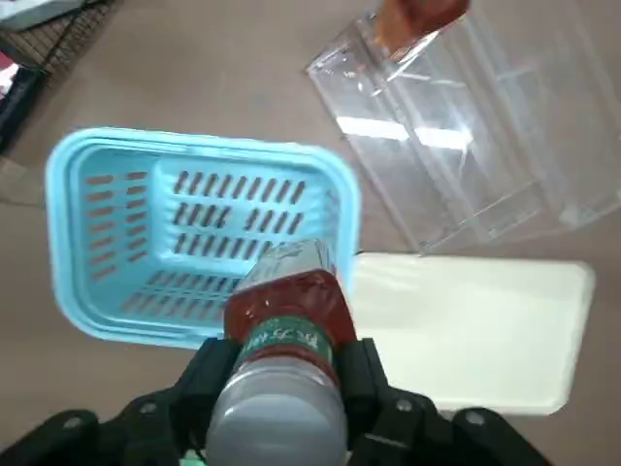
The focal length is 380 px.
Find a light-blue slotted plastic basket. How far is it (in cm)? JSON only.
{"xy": [162, 217], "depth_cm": 56.6}
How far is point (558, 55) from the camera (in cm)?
50.5
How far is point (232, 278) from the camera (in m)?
0.565
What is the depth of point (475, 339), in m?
0.603
